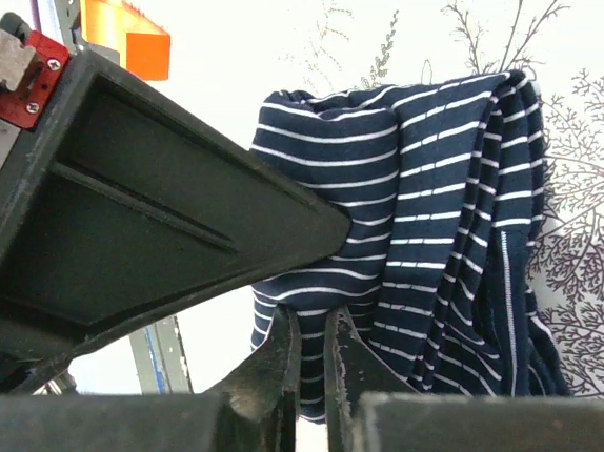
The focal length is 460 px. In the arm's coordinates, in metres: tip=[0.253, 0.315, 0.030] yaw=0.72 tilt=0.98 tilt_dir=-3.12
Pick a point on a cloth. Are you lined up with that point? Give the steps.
Cloth: at (420, 155)
Going straight down, the gripper lands at: (374, 291)
Error right in the picture ~ 0.025 m
Error up in the picture ~ 0.051 m
Picture right, in the arm's axes = (cos(yaw), sin(yaw)) = (cos(0.72), sin(0.72)) = (0.752, 0.659)
Picture up, in the arm's axes = (-sin(yaw), cos(yaw)) = (-0.659, 0.752)
Move = error right * picture right + error up * picture up = 0.025 * (0.752, 0.659) + 0.051 * (-0.659, 0.752) = (-0.015, 0.055) m
Goal = tip + move = (0.253, 0.315) + (-0.015, 0.055) = (0.238, 0.370) m
Length of the move = sqrt((-0.015)**2 + 0.055**2) = 0.057 m
Lined up (within 0.02 m)? 0.057 >= 0.02, so no
